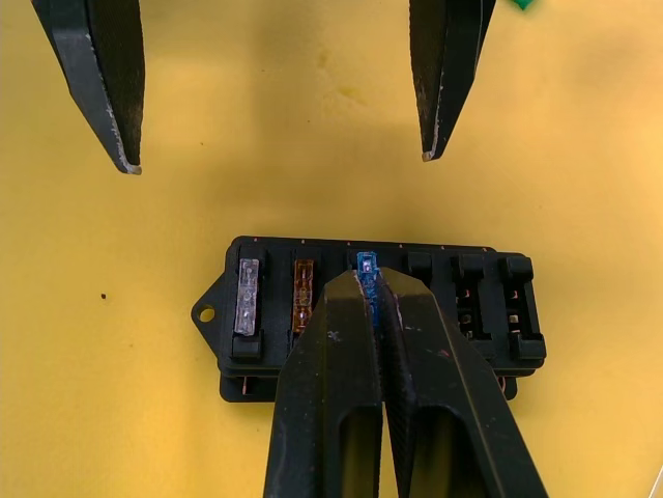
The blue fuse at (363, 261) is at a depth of 10.6 centimeters.
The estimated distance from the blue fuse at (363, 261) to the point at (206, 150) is 7.4 centimeters.
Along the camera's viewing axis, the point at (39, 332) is 11.4 centimeters out.
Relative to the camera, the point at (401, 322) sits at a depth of 7.1 centimeters.
